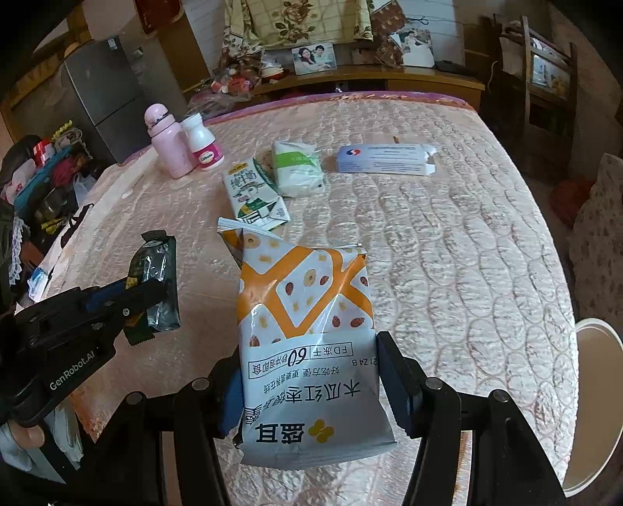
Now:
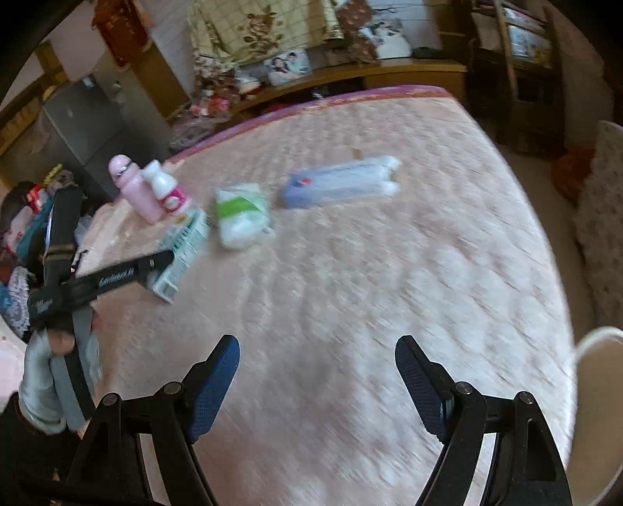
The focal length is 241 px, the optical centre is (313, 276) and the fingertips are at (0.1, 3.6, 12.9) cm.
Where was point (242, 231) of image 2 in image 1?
[299, 180]
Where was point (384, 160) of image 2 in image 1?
[425, 147]
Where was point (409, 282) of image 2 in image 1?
[451, 239]
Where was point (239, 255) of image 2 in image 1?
[291, 203]
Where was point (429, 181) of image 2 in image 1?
[458, 171]
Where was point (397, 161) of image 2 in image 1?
[435, 150]
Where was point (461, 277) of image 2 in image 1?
[489, 241]
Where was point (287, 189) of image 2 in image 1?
[340, 156]
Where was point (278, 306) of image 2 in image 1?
[335, 246]
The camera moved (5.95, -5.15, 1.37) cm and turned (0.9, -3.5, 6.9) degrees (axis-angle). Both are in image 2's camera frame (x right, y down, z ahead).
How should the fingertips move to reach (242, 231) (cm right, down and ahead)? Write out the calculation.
In image 1: (299, 180)
Lens distortion: small
With the camera's turn undone = (299, 180) rotated by (-0.9, 3.5, -6.9) degrees = (303, 186)
Parallax in x = 303 - 242 = 61 px
Pixels from centre = 303 - 313 = -10 px
Depth = (focal length * move right - pixels from centre * move ahead) / parallax = (241 * 5.95 - (-10) * 1.37) / 61 = (1433.95 - (-13.7)) / 61 = 1447.65 / 61 = 23.7 cm
Right of the camera: about -7.3 cm
Down from the camera: about -4.7 cm
Offset = (right, down, depth) - fingertips = (-7.3, -4.7, 23.7) - (0.1, 3.6, 12.9) = (-7.4, -8.3, 10.8) cm
Between the fingers? no
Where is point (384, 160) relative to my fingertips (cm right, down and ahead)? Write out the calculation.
In image 1: (425, 147)
Lens distortion: too large to triangulate
Estimated depth: about 22.7 cm
Right of the camera: about 7.6 cm
Down from the camera: about -12.4 cm
Offset = (right, down, depth) - fingertips = (7.6, -12.4, 22.7) - (0.1, 3.6, 12.9) = (7.5, -16.0, 9.8) cm
Between the fingers? no
